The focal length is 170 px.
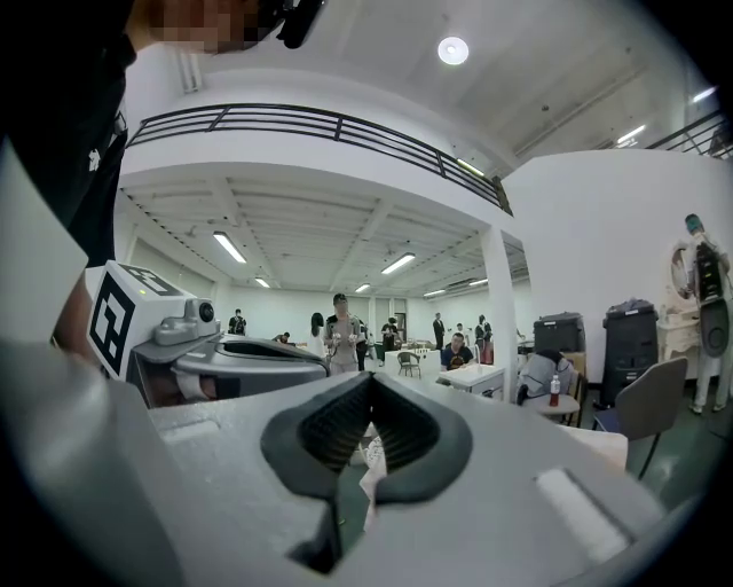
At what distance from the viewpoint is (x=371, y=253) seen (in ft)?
11.417

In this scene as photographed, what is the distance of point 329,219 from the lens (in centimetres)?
228.4

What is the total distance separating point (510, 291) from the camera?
181.9 centimetres

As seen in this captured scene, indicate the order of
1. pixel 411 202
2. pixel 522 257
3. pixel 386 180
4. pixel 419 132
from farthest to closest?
pixel 522 257 → pixel 419 132 → pixel 411 202 → pixel 386 180

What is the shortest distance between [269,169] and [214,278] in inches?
195.55

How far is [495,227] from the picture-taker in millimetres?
1984

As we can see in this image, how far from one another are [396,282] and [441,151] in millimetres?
3585

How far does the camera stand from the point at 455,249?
3.105 meters

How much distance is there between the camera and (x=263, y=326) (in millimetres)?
4913

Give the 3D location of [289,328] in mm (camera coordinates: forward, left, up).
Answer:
(5164, 2687, -1389)

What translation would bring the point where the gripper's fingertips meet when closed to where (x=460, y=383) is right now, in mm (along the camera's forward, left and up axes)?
(1370, -904, -933)

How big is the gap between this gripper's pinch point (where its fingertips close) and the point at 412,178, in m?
1.937

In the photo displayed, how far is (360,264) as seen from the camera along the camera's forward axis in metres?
4.041

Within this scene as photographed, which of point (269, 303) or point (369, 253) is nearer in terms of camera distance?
point (369, 253)

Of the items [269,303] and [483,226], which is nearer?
[483,226]

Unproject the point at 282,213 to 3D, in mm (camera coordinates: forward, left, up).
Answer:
(2072, 1215, 975)

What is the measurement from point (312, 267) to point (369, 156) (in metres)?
3.110

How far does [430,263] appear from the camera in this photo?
12.468 feet

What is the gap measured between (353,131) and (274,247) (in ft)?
7.772

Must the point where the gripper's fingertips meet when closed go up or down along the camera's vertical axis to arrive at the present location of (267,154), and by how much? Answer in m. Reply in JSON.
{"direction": "up", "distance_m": 1.169}

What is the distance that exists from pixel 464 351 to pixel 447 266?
8.178 feet

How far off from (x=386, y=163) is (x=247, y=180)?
1498 mm

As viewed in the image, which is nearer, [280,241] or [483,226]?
[483,226]

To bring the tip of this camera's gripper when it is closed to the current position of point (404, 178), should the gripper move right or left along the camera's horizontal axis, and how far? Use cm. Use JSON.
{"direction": "right", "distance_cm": 33.9}

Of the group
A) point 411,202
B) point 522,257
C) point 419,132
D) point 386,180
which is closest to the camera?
point 386,180

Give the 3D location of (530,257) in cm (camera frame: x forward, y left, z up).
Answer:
(210.1, -249.4, 44.4)

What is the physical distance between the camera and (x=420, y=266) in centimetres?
411.5
